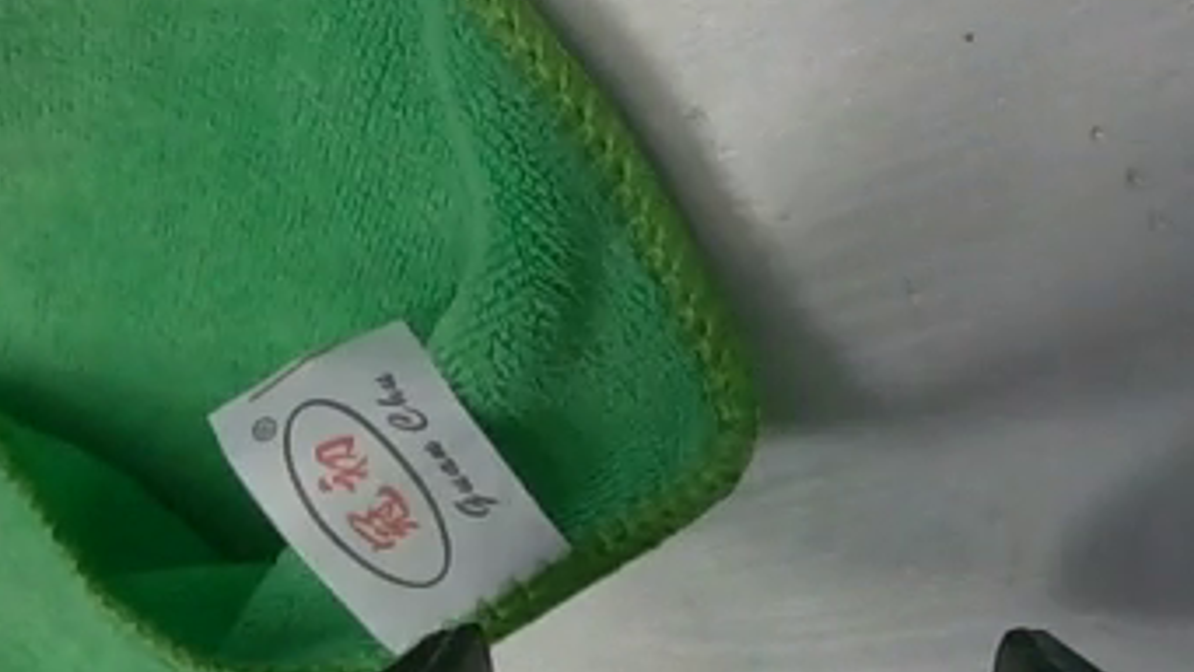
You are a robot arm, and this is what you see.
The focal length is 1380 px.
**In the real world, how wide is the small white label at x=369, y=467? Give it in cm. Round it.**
3

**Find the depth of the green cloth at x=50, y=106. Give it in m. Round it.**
0.17

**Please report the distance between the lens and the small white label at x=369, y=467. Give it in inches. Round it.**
6

